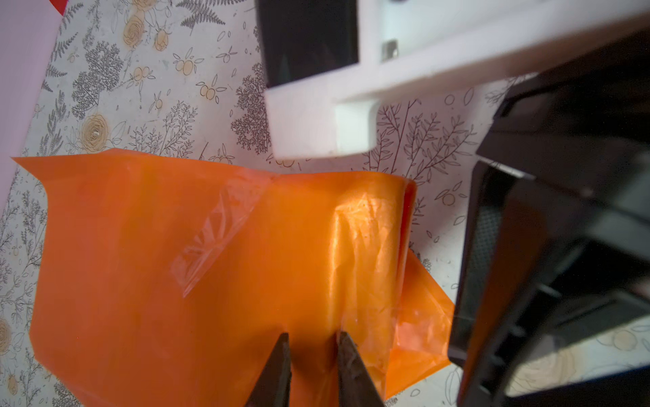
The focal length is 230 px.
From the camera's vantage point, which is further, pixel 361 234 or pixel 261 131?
pixel 261 131

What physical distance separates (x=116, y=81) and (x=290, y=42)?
0.869ft

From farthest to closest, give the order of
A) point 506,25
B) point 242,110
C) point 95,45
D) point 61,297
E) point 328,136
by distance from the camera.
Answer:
point 95,45 → point 242,110 → point 61,297 → point 328,136 → point 506,25

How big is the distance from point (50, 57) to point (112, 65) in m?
0.101

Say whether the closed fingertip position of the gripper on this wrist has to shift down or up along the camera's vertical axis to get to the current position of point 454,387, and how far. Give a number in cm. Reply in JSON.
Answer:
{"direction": "down", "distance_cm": 5.2}

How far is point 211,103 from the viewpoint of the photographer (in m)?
0.197

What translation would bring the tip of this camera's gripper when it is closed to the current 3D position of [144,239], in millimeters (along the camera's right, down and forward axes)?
(-92, -37, 26)

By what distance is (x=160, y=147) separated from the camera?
0.691ft

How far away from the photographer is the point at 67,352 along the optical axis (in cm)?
13.3

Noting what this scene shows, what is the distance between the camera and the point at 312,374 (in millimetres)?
86

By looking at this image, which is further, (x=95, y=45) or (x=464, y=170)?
(x=95, y=45)

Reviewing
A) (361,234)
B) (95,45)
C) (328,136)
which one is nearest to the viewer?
(328,136)

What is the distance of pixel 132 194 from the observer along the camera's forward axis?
0.412 feet

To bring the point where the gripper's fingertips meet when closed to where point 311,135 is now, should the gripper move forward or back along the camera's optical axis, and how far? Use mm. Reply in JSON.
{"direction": "back", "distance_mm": 27}

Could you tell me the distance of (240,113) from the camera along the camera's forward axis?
0.189 meters

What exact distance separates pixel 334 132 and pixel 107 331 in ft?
0.517

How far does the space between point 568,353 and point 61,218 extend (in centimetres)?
30.6

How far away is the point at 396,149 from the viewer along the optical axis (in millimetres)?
155

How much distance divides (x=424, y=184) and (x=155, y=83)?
0.824ft

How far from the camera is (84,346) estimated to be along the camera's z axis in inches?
5.09

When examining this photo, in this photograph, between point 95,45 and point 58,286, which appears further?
point 95,45

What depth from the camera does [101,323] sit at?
127mm

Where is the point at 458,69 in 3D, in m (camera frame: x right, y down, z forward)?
(0.031, -0.029, 0.049)

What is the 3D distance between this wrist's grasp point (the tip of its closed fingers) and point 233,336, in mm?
36

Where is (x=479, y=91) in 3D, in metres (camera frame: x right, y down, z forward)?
(0.102, -0.070, 0.142)

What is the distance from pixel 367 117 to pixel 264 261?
0.209ft

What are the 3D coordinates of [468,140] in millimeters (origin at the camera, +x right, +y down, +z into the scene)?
(95, -42, 143)
